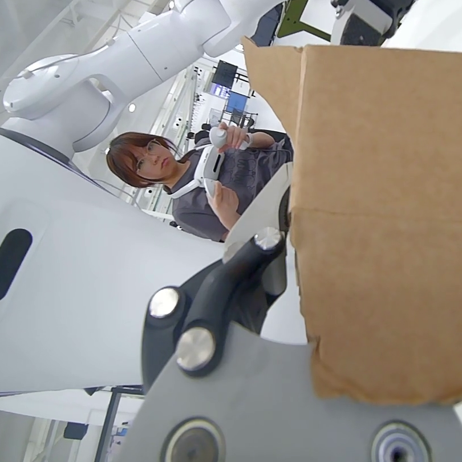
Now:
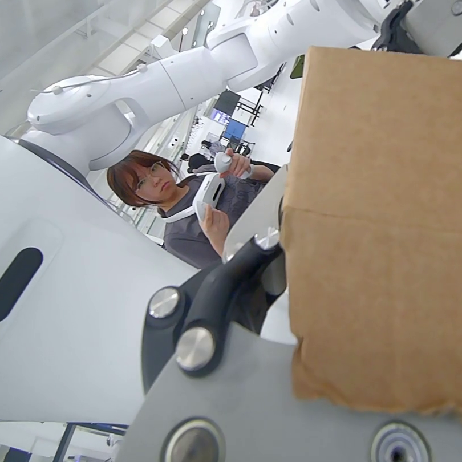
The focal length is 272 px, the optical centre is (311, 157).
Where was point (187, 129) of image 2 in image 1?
[189, 107]
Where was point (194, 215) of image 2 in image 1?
[198, 189]
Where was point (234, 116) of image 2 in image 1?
[233, 88]
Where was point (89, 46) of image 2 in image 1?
[77, 33]
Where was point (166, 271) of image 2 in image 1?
[162, 242]
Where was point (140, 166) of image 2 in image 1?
[136, 146]
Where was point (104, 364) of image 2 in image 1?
[110, 333]
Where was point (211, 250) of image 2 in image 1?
[220, 224]
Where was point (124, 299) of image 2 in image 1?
[122, 272]
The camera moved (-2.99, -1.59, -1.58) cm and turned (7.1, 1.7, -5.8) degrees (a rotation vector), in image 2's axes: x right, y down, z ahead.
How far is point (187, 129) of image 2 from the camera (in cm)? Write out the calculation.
Match in image 1: (189, 107)
Lens distortion: small
Without the rotation = (189, 107) rotated by (-7.1, -1.7, 5.8) degrees = (185, 128)
Disparity in x = 185 - 187 = -2 px, too small to triangulate
Estimated depth ≈ 549.3 cm
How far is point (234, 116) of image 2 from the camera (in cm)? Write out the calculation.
Match in image 1: (233, 88)
Lens distortion: small
Without the rotation = (233, 88) rotated by (-7.1, -1.7, 5.8) degrees = (232, 115)
Disparity in x = 232 - 234 = -2 px, too small to triangulate
Estimated depth ≈ 558.9 cm
